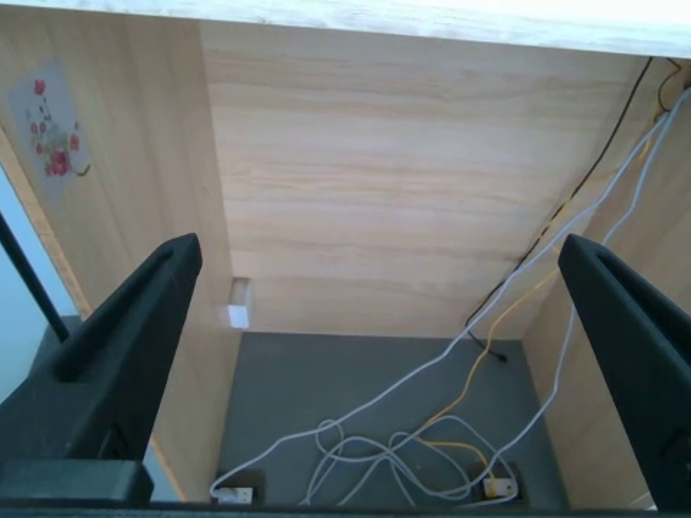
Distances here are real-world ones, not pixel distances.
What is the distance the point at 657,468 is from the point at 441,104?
2.539 ft

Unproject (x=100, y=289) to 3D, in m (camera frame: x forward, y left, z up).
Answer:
(0.438, 0.216, -0.028)

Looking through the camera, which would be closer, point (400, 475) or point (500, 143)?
point (500, 143)

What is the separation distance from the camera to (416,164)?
88.6 cm

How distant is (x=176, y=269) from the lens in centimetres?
11.6

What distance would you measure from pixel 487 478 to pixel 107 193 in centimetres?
94.4

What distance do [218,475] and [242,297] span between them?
36.7 centimetres

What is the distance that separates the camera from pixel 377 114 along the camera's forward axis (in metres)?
0.817

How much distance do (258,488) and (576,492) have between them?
65.5 cm

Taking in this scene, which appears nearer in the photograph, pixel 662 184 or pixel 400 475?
pixel 662 184

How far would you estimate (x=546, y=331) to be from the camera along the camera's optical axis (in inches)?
44.83

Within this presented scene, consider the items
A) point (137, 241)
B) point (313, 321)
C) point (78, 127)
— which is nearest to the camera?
point (78, 127)

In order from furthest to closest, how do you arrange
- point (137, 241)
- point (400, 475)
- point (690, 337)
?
point (400, 475), point (137, 241), point (690, 337)

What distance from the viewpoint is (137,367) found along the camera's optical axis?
0.313 feet

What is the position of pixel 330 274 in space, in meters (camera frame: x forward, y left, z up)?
(1.081, 0.030, -0.036)

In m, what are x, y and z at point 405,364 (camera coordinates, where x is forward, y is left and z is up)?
(1.190, -0.149, -0.260)

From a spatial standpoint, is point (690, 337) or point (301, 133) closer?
point (690, 337)

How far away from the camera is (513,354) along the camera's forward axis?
122.9 centimetres

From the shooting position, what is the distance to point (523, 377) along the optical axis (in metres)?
1.188

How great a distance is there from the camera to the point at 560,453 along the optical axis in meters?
1.063

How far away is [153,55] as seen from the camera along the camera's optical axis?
0.548 metres

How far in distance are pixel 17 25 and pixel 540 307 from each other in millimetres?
1114

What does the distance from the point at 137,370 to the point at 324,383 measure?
1083mm
